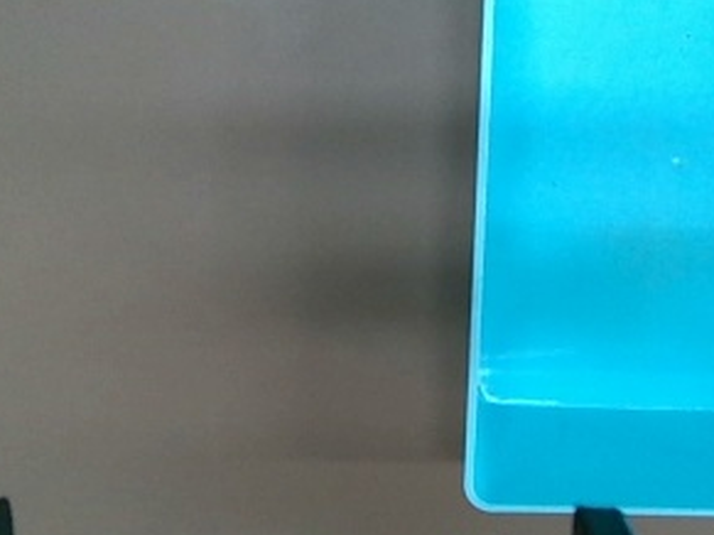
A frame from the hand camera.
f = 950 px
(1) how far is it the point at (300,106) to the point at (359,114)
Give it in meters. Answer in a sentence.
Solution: The point at (300,106) and the point at (359,114) are 0.033 meters apart.
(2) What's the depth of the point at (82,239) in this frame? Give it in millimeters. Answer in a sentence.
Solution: The point at (82,239) has a depth from the camera of 558 millimeters.
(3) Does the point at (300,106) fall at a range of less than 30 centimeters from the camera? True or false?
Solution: false
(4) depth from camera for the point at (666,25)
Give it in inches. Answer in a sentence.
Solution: The camera is separated from the point at (666,25) by 19.8 inches.
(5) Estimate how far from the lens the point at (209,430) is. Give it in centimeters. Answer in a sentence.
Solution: From the lens, the point at (209,430) is about 59.2 centimeters away.
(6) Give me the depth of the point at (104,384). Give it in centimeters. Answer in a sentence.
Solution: In camera coordinates, the point at (104,384) has a depth of 58.6 centimeters.
